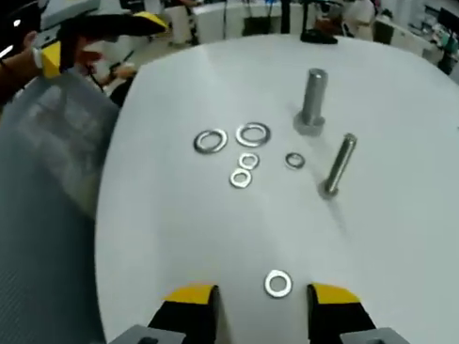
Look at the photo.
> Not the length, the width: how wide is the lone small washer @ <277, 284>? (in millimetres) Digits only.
19
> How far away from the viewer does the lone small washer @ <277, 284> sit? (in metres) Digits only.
0.121
